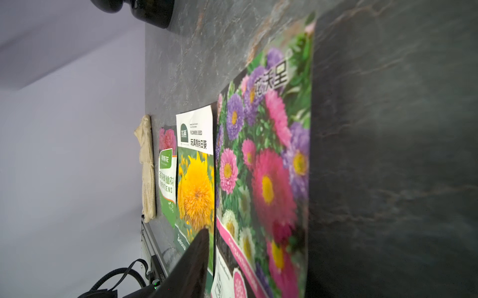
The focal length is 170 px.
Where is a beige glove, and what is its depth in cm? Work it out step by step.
Position in the image: (143, 130)
Endpoints: (141, 119), (149, 220)
Size in pixels = sqrt((149 - 141)**2 + (220 - 119)**2) = 101 px
Real size ~ 24.6 cm
Distance from the camera = focal length * real size / size in pixels = 170 * 24.6 / 101 = 41.4 cm
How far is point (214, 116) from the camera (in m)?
0.158
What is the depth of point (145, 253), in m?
0.493
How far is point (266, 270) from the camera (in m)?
0.087
